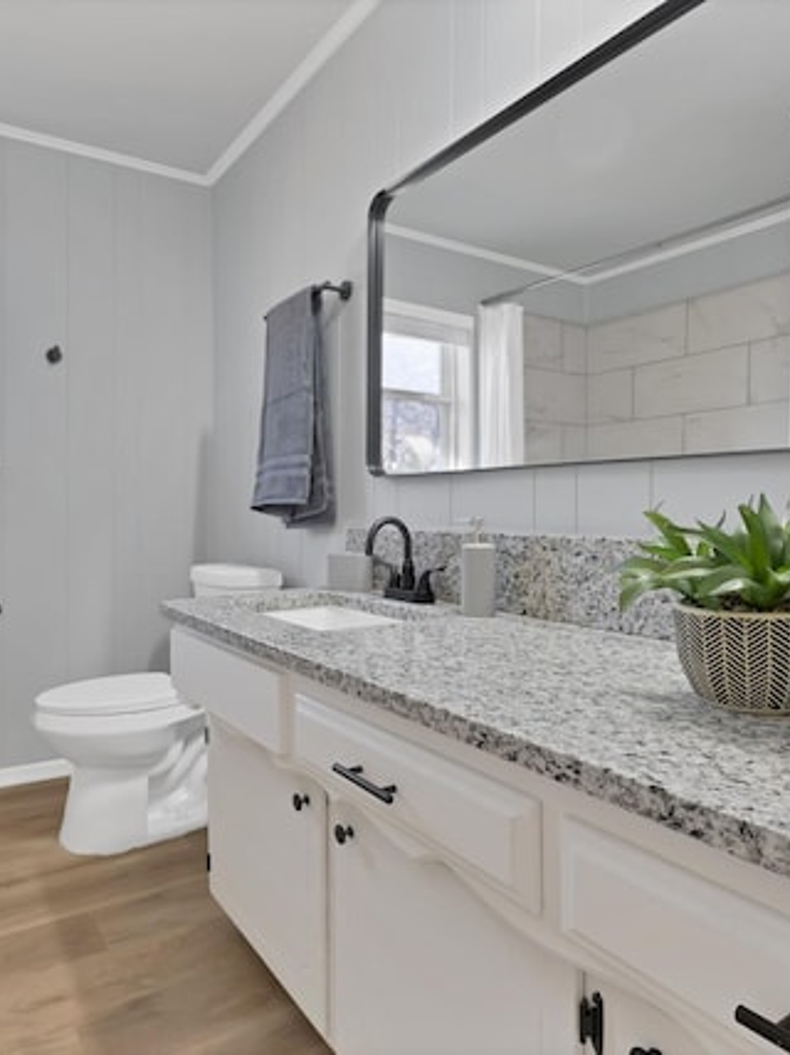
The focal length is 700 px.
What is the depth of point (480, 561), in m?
1.422
